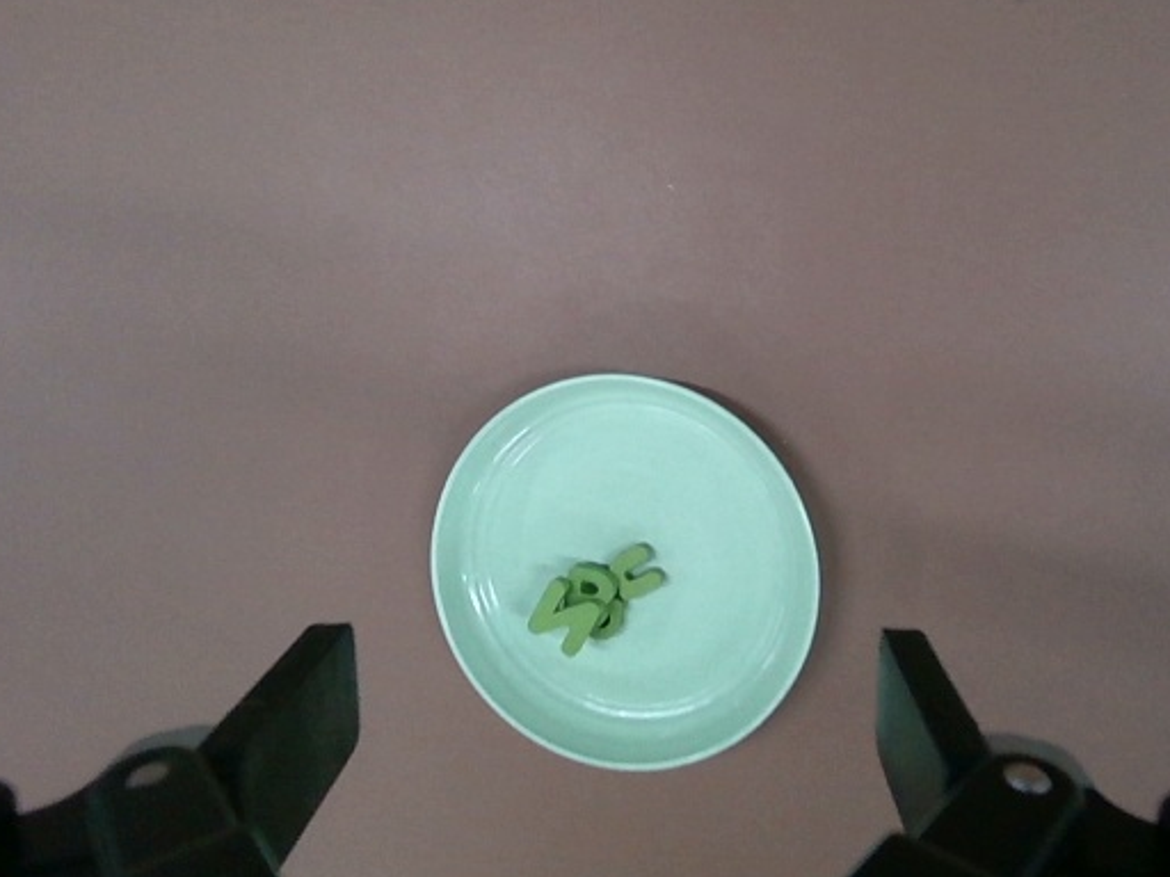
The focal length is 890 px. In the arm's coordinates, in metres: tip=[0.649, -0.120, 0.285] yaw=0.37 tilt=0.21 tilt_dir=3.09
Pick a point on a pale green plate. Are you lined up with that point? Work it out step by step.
Pale green plate: at (597, 464)
Going straight down, the gripper lands at: (758, 467)
Gap right in the image ≈ -0.084 m
Gap up in the image ≈ -0.002 m
Image right, in the arm's axes = (cos(yaw), sin(yaw)) = (cos(0.37), sin(0.37)) = (0.932, 0.362)
Image up, in the arm's axes = (-sin(yaw), cos(yaw)) = (-0.362, 0.932)
Move = gap right × image right + gap up × image up = -0.084 × (0.932, 0.362) + (-0.002) × (-0.362, 0.932) = (-0.078, -0.032) m
New position = tip + move = (0.649, -0.120) + (-0.078, -0.032) = (0.571, -0.152) m
Distance to move = √((-0.078)² + (-0.032)²) = 0.084 m
Lined up (within 0.02 m)? 0.084 ≥ 0.02, so no
